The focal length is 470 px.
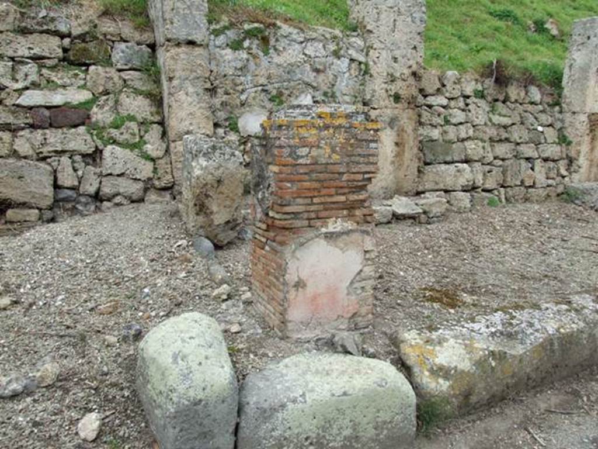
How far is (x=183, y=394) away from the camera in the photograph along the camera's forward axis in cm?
236

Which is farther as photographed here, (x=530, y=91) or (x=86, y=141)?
(x=530, y=91)

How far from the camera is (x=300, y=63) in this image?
605 cm

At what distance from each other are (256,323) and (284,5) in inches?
209

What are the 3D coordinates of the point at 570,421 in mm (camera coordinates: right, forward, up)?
(1845, 3195, -1337)

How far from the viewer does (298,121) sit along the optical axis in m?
3.07

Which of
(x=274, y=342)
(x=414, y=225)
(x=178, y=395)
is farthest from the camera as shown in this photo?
(x=414, y=225)

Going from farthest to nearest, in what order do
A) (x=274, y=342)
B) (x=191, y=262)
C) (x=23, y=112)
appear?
(x=23, y=112) > (x=191, y=262) > (x=274, y=342)

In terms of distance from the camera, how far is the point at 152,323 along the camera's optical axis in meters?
3.41

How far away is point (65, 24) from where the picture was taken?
536 cm

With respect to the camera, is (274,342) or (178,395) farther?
(274,342)

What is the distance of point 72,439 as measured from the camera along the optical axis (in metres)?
2.56

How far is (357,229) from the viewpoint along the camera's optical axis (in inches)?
134

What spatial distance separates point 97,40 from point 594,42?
765 cm

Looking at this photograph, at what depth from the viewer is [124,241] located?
4.59 m

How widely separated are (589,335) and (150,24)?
570 cm

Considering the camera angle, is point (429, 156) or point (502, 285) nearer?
point (502, 285)

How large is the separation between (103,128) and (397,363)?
13.9ft

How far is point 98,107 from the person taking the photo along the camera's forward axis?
5.46 meters

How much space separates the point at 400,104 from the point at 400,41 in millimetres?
866

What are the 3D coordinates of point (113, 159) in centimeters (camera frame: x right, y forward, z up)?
(-217, 547, 76)

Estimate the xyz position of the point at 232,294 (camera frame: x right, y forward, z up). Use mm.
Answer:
(-537, 3807, -566)

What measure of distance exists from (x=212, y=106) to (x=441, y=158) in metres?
3.53
